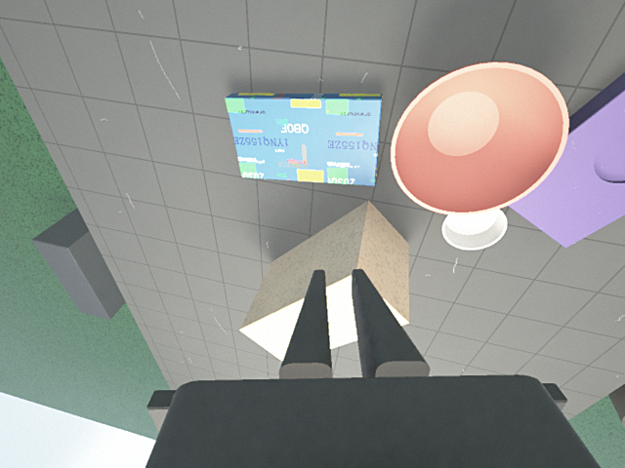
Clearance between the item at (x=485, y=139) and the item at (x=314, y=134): 2.1 cm
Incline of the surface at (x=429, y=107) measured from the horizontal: 48°
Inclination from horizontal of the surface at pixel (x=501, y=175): 62°
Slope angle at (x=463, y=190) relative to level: 64°
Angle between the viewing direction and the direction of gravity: 41°
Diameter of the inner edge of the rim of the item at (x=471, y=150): 9.7 cm
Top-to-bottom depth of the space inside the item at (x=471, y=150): 4.6 cm
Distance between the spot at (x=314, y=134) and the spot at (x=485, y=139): 13.2 cm
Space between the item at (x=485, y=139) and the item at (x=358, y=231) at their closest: 4.9 cm
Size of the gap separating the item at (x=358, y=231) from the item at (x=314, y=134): 2.4 cm
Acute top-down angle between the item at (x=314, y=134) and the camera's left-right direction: 3°
